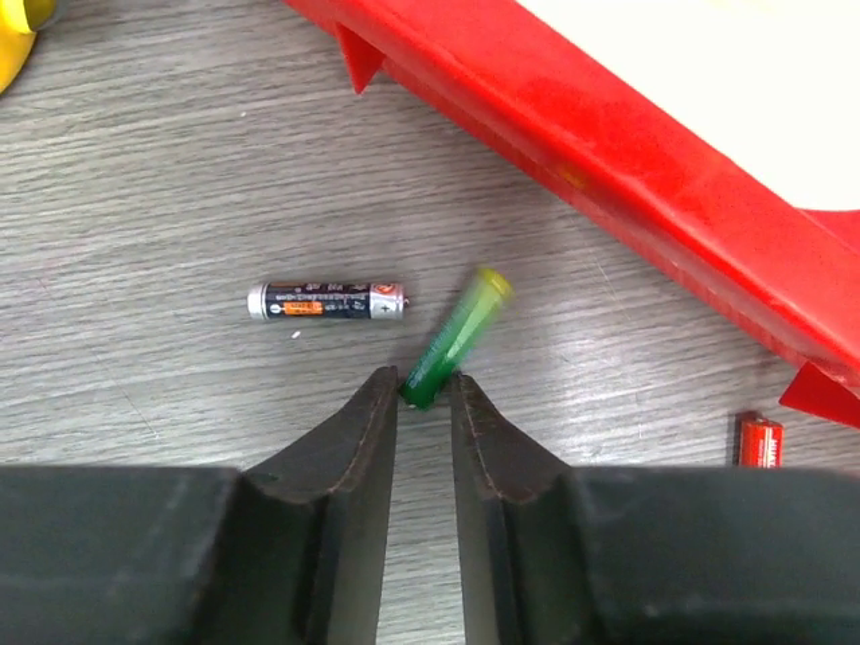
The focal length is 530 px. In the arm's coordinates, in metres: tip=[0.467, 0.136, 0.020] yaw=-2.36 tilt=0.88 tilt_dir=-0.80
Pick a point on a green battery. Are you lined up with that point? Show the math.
Green battery: at (488, 292)
Spot straight below the gripper: (422, 385)
Offset right in the image ≈ 0.019 m
Offset up in the image ≈ 0.026 m
Image right, in the arm's axes = (cos(yaw), sin(yaw)) = (cos(-2.36), sin(-2.36)) = (-0.710, -0.704)
Image up, in the arm's axes = (-sin(yaw), cos(yaw)) = (0.704, -0.710)
Move = offset right × image right + offset up × image up = 0.019 × (-0.710, -0.704) + 0.026 × (0.704, -0.710) = (0.005, -0.032) m
Target = tip + move = (0.467, 0.136) + (0.005, -0.032) = (0.472, 0.104) m
Length of the move = √(0.005² + (-0.032)²) = 0.032 m
Lined up (within 0.02 m)? 0.032 ≥ 0.02, so no
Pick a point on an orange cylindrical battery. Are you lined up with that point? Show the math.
Orange cylindrical battery: at (759, 433)
Spot straight below the gripper: (422, 385)
Offset right in the image ≈ 0.096 m
Offset up in the image ≈ -0.013 m
Image right, in the arm's axes = (cos(yaw), sin(yaw)) = (cos(-2.36), sin(-2.36)) = (-0.710, -0.704)
Image up, in the arm's axes = (-sin(yaw), cos(yaw)) = (0.704, -0.710)
Move = offset right × image right + offset up × image up = 0.096 × (-0.710, -0.704) + (-0.013) × (0.704, -0.710) = (-0.077, -0.058) m
Target = tip + move = (0.467, 0.136) + (-0.077, -0.058) = (0.390, 0.078) m
Length of the move = √((-0.077)² + (-0.058)²) = 0.096 m
Lined up (within 0.02 m)? 0.096 ≥ 0.02, so no
